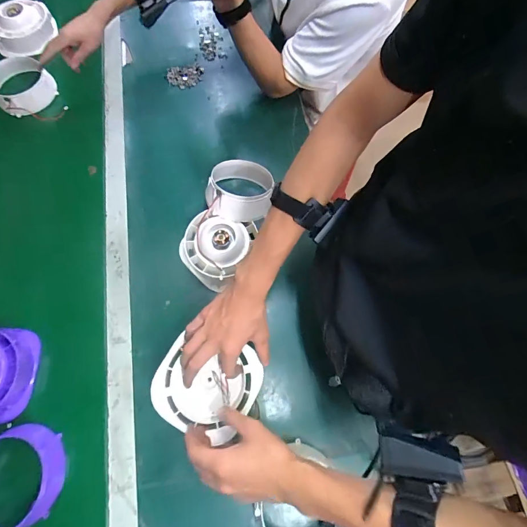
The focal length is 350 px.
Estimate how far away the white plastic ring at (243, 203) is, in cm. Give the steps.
Edge pixels: (205, 191), (272, 191)
True span ≈ 12.5 cm
Span in the image = 272 - 205 = 67 px
Depth = focal length · true span / span in the image = 350 · 12.5 / 67 = 65.3 cm
